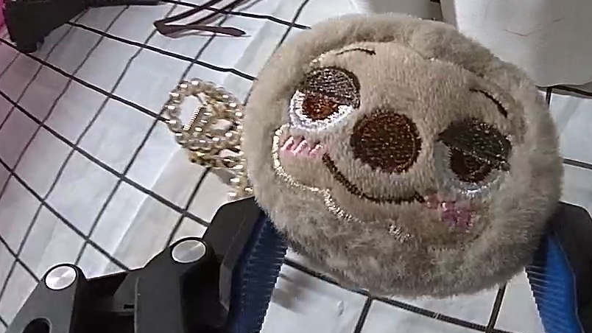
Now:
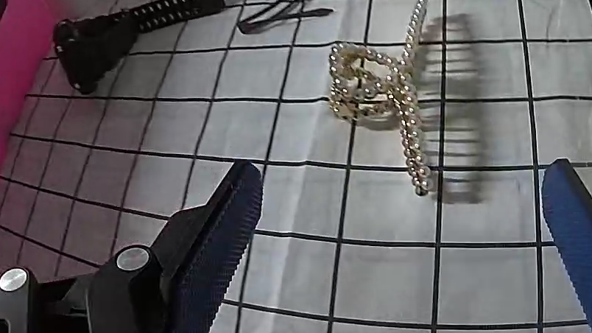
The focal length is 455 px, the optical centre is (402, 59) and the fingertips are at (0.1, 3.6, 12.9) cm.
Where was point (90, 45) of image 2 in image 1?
[36, 7]
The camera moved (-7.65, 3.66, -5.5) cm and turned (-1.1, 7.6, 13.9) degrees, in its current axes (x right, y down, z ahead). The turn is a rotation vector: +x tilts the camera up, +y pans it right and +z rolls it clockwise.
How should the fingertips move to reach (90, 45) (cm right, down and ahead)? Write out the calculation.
Match in image 1: (36, 7)
Lens distortion: too large to triangulate
Depth by eye ≈ 24.8 cm
Right of the camera ≈ -20.6 cm
Down from the camera ≈ -0.9 cm
Offset = (right, down, depth) - fingertips = (-20.6, -0.9, 24.8) - (0.1, 3.6, 12.9) = (-20.7, -4.5, 11.9) cm
Is that point where the fingertips would close? no
